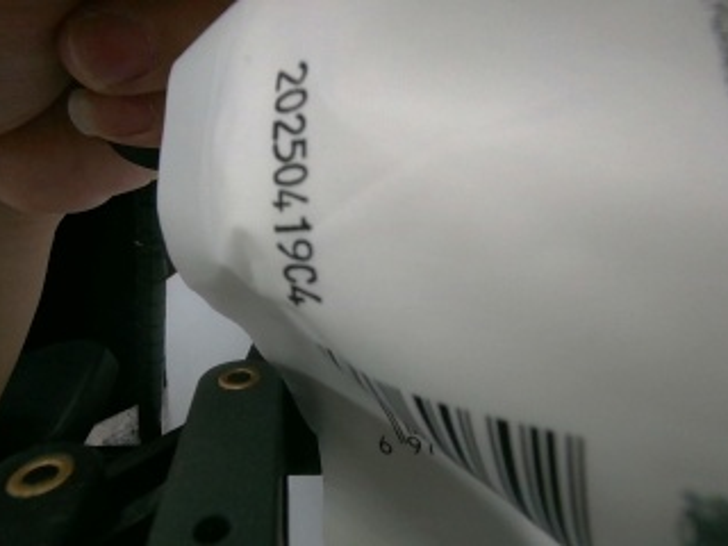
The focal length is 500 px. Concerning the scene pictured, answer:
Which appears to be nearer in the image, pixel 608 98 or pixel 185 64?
pixel 608 98

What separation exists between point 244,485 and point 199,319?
286mm

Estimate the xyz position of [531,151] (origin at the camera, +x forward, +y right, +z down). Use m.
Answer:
(0.051, 0.017, -0.013)

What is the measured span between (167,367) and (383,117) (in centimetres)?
30.1

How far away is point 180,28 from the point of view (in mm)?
84

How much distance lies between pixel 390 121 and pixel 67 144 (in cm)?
7.8

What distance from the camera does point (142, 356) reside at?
32.5 cm

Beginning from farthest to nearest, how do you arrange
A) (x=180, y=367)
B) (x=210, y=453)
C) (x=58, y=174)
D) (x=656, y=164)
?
(x=180, y=367) → (x=58, y=174) → (x=210, y=453) → (x=656, y=164)

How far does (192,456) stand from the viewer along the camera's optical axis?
0.071 meters

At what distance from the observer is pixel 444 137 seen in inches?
2.16

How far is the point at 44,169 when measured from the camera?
102 millimetres

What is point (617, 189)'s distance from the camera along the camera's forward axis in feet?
0.156

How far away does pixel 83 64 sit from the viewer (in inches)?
3.21

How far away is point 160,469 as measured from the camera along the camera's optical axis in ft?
0.267

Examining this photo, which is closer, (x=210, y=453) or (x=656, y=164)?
(x=656, y=164)

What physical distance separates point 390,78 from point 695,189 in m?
0.034

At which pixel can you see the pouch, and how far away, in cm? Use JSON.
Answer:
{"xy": [519, 228], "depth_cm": 5.2}

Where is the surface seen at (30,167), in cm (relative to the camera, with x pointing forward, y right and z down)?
(10.0, -6.8, -2.1)
